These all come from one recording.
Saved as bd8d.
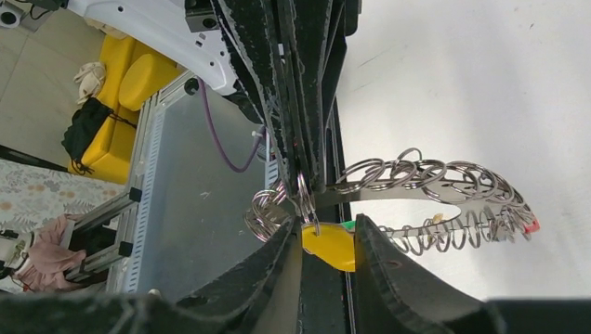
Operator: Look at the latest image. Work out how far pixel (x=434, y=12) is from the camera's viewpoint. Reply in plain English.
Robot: Estimated at 548 millimetres.
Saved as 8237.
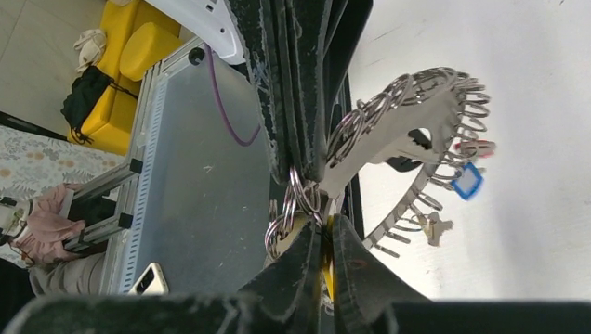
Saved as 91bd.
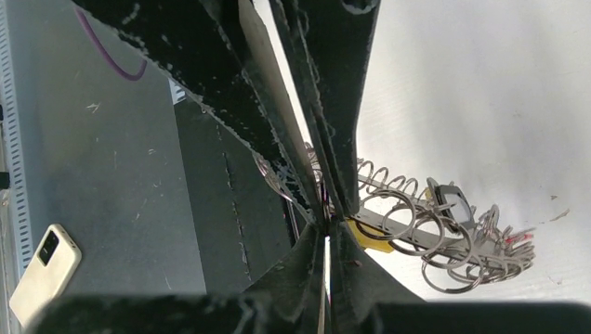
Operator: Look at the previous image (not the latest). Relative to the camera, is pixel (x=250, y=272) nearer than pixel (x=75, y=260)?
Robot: Yes.
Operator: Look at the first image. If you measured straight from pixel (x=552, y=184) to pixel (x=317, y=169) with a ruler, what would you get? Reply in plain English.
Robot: Approximately 321 millimetres.
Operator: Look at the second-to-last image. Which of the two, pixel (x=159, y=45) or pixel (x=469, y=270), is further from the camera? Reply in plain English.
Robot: The farther one is pixel (x=159, y=45).
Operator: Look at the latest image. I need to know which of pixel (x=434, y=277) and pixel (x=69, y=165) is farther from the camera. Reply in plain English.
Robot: Pixel (x=69, y=165), by depth.
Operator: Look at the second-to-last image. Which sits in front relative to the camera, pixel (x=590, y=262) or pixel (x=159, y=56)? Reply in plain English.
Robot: Should be pixel (x=590, y=262).
